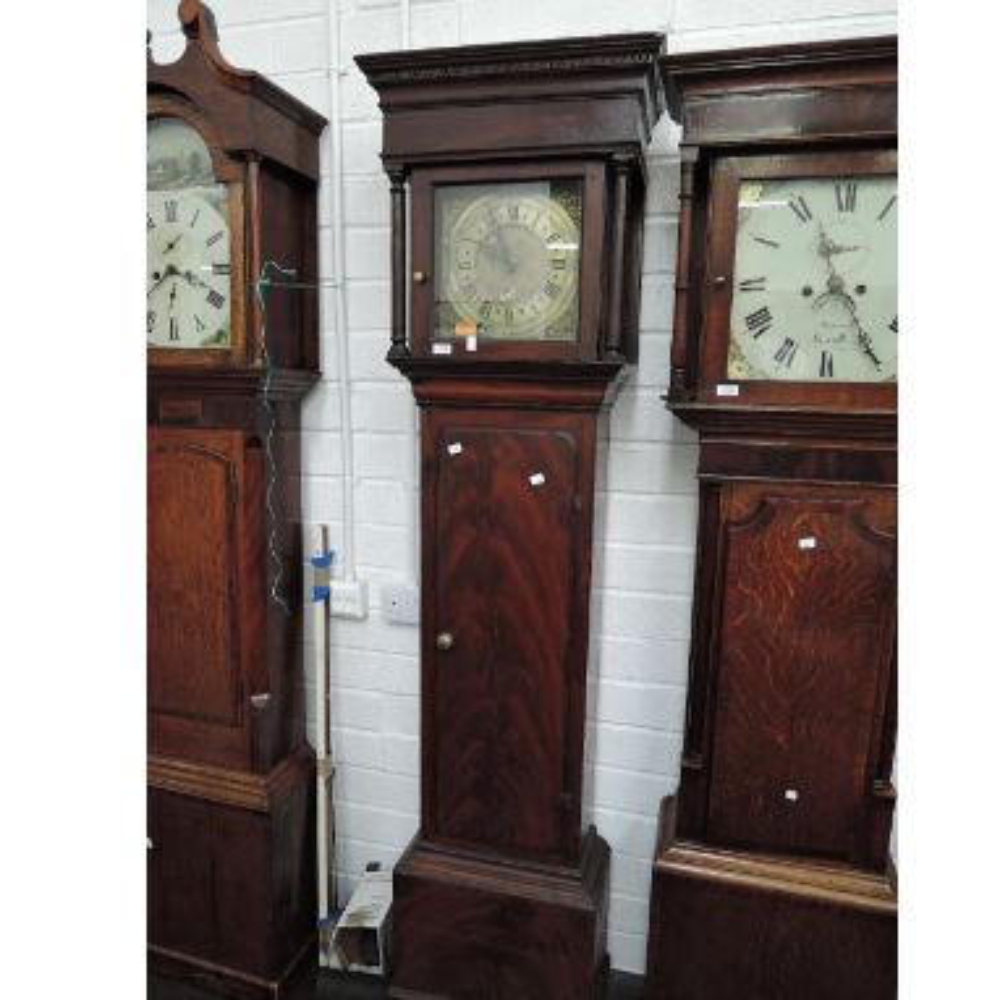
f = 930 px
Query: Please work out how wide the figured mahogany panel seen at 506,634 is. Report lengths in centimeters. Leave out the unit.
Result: 28.4
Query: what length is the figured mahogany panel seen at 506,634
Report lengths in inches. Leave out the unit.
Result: 33.5
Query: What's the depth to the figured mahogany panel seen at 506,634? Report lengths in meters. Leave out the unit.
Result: 1.858
